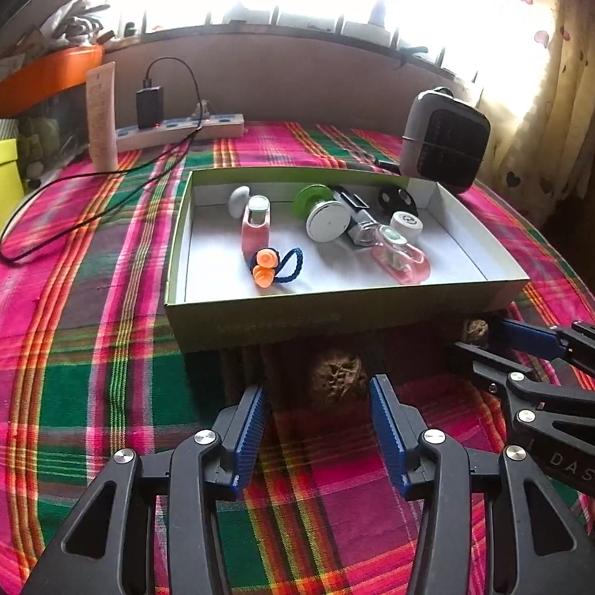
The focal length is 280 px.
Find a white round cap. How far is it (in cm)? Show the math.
Pixel: (327, 221)
Opposite edges: (313, 240), (341, 204)
Span in the image = √((341 - 313)² + (240 - 204)²) = 46 px
Physical span ≈ 3.3 cm
Depth = focal length · physical span / span in the image = 280 · 3.3 / 46 = 20.1 cm
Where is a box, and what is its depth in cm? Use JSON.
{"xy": [215, 306], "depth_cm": 11.0}
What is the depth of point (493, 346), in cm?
16.8
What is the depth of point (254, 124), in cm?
42.5
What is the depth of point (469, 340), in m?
0.14
